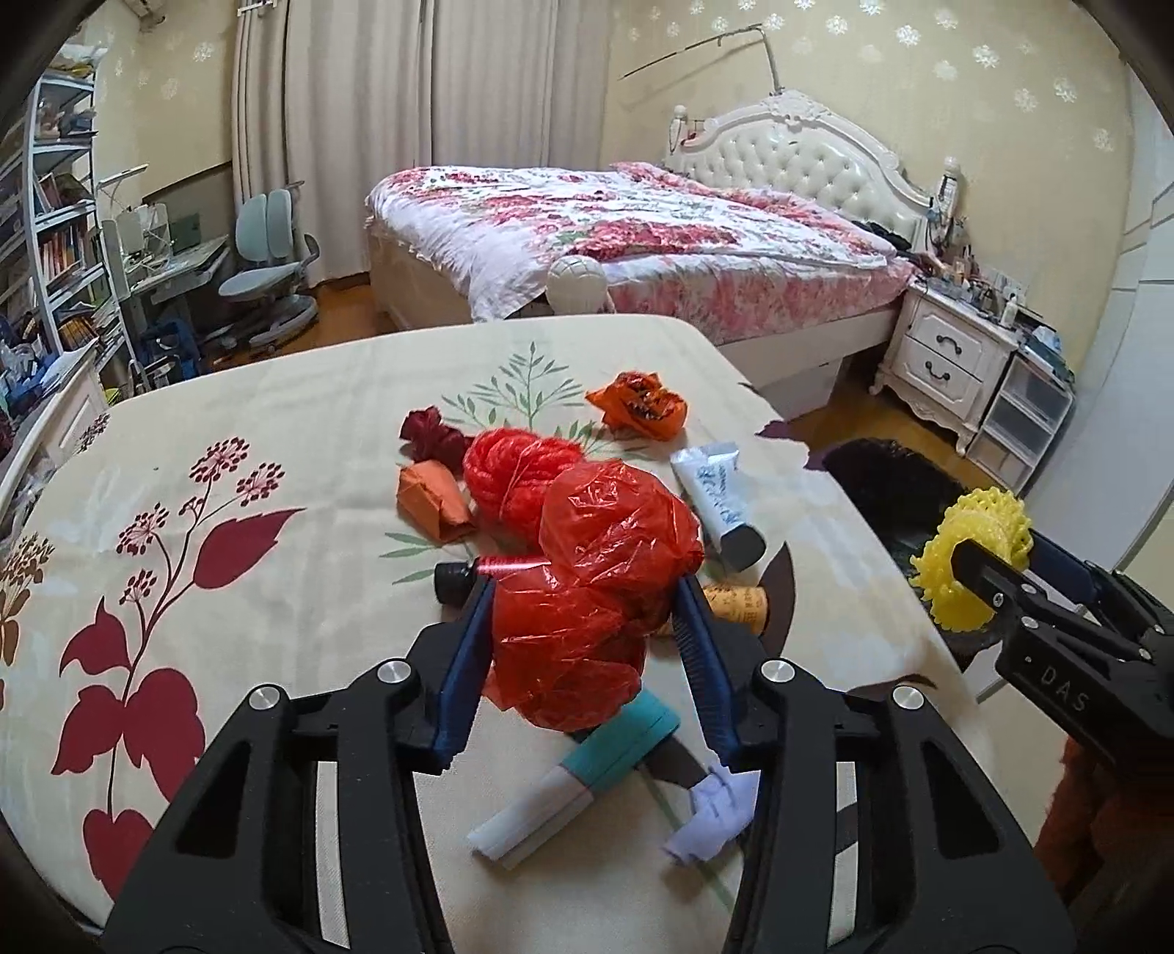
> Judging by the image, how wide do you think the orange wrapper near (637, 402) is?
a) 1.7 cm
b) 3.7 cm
b
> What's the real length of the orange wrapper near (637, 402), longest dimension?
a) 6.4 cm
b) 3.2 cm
a
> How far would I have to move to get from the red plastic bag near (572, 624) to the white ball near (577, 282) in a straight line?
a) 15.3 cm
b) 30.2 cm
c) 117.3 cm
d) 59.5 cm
d
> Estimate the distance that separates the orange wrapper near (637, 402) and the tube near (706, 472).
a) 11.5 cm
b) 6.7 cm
b
